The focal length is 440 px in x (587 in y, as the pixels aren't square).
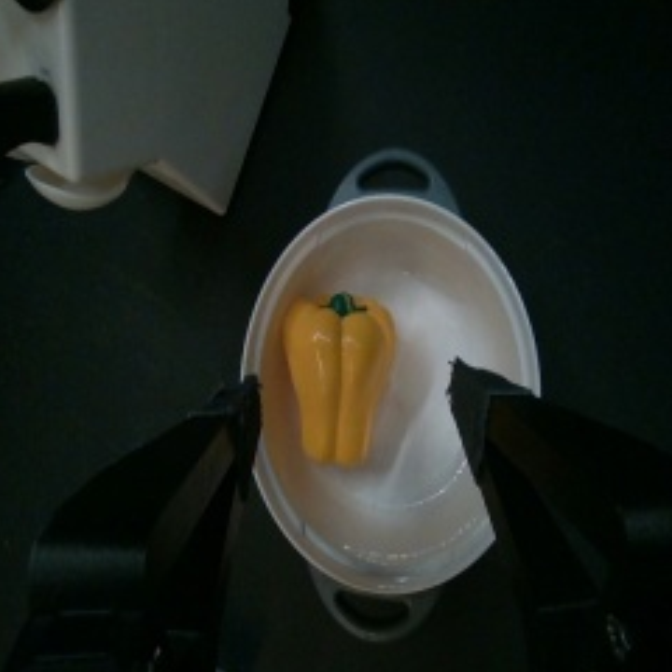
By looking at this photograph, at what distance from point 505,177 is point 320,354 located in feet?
0.372

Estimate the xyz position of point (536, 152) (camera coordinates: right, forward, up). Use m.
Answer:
(0.096, 0.210, 0.066)

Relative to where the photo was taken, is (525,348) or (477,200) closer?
(525,348)

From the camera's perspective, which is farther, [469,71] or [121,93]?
[469,71]

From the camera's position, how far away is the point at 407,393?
0.211 meters

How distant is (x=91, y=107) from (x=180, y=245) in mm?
109

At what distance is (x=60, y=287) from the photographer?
0.265 metres

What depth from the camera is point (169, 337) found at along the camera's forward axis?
245mm

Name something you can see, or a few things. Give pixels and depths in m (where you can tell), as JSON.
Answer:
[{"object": "squash", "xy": [340, 376], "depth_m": 0.182}, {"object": "white two-handled bowl", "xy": [474, 351]}]

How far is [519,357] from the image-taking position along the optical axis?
0.543 ft

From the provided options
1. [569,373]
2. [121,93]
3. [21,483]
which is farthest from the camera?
[21,483]

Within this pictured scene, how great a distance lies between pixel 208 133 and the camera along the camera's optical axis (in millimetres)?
202

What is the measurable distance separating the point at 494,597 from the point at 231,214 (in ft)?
0.642

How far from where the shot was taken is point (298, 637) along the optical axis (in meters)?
0.216

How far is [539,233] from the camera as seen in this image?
20.7 cm

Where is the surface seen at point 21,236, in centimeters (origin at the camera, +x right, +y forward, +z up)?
(-19.9, 27.4, 4.7)

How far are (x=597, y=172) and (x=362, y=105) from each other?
116 mm

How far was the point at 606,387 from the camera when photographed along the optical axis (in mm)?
196
